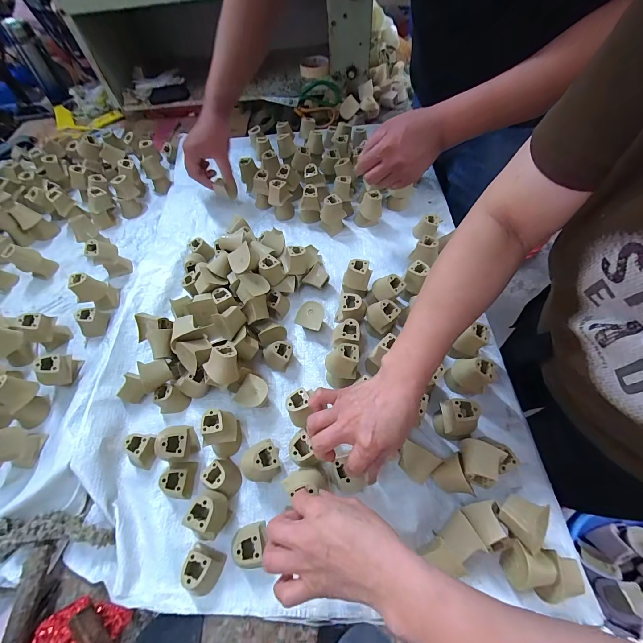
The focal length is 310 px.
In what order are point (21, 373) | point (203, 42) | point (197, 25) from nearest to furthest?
point (21, 373)
point (197, 25)
point (203, 42)

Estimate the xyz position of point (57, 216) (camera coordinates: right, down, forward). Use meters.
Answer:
(-0.604, -0.240, 0.674)

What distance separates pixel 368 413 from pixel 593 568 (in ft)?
1.549

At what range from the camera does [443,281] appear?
30.9 cm

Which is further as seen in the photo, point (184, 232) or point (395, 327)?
point (184, 232)

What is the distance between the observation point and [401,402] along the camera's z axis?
1.021 ft

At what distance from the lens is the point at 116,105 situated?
831mm

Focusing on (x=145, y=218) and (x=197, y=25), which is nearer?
(x=145, y=218)

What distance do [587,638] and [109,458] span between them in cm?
50.4

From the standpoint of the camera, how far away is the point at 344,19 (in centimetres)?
70.7

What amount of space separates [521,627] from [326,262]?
505 millimetres

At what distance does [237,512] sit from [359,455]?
20.3 centimetres

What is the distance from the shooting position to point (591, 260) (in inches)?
9.84

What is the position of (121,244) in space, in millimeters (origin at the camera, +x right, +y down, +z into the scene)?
(-423, -163, 627)

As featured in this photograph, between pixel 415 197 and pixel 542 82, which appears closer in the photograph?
pixel 542 82

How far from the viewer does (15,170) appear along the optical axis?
0.688 m

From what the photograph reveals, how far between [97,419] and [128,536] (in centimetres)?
15.6

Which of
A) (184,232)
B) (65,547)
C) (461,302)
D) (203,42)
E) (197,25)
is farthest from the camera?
(203,42)

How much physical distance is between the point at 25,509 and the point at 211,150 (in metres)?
0.630

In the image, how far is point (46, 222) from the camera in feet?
2.119

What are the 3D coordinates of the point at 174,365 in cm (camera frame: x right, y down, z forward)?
(-22.6, 6.8, 46.3)

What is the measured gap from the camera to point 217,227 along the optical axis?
25.09 inches

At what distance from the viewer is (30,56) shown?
2.770ft
